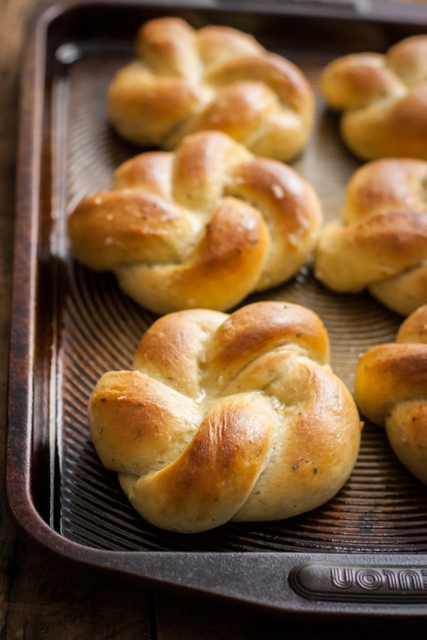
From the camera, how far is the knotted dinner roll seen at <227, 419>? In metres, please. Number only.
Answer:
0.348
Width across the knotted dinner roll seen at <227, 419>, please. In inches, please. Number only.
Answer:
3.5
